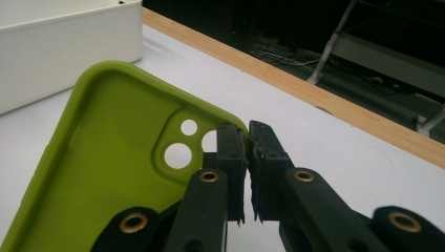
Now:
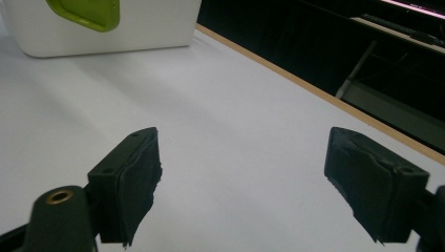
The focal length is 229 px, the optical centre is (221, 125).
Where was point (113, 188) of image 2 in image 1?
on the gripper
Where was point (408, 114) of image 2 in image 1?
[400, 62]
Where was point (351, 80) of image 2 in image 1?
[338, 33]
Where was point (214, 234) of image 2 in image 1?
out of view
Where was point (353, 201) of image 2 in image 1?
on the gripper
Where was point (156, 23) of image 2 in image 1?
[90, 50]
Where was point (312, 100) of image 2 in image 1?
[288, 105]
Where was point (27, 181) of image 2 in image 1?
out of view
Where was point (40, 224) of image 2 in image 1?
on the gripper
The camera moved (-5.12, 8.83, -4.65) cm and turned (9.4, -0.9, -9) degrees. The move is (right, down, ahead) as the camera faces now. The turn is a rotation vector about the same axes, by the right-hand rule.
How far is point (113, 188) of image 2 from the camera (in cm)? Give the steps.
Same point in image 1: it moves with the camera, so can't triangulate
Estimated depth: about 6.4 cm
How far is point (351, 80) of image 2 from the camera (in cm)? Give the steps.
Same point in image 1: (338, 33)
Lens distortion: small
Corrected for the turn = (338, 33) rotated by (-9.4, 0.9, 9) degrees = (347, 92)
Disparity in y = 92 - 80 = 12 px
Pixels from centre = 92 - 125 = -33 px
Depth = (focal length * move down - pixels from centre * move ahead) / disparity = (229 * 8.83 - (-33) * (-4.65)) / 12 = (2022.07 - 153.45) / 12 = 1868.62 / 12 = 155.7 cm
